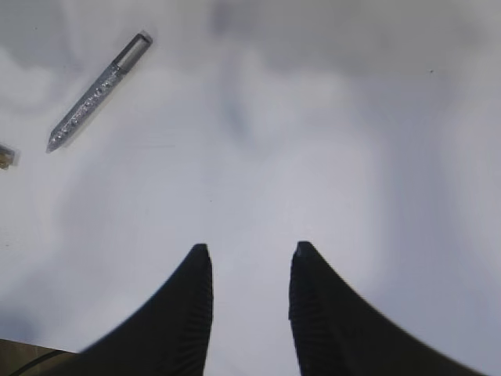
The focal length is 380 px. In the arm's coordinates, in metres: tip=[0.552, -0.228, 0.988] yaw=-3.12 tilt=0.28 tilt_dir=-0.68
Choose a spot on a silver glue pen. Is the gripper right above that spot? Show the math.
Silver glue pen: at (131, 54)
Going straight down, the gripper lands at: (295, 146)
Gap right in the picture ≈ -0.131 m
Gap up in the picture ≈ 0.070 m
Picture right, in the arm's axes = (cos(yaw), sin(yaw)) = (cos(-3.12), sin(-3.12)) = (-1.000, -0.022)
Picture up, in the arm's axes = (-sin(yaw), cos(yaw)) = (0.022, -1.000)
Move = gap right × picture right + gap up × picture up = -0.131 × (-1.000, -0.022) + 0.070 × (0.022, -1.000) = (0.133, -0.067) m
New position = tip + move = (0.552, -0.228) + (0.133, -0.067) = (0.685, -0.295) m
Length of the move = √(0.133² + (-0.067)²) = 0.149 m
Lined up (within 0.02 m)? 0.149 ≥ 0.02, so no
